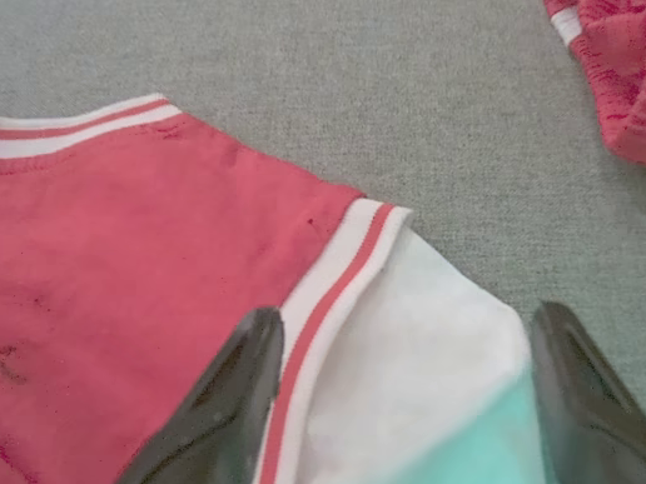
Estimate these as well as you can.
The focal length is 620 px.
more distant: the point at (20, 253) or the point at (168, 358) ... The point at (20, 253)
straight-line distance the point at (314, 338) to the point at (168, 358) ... 3.8 cm
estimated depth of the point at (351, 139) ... 20.5 cm
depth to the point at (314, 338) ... 14.6 cm
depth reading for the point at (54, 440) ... 13.7 cm
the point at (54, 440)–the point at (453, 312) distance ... 9.5 cm
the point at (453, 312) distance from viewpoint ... 15.3 cm
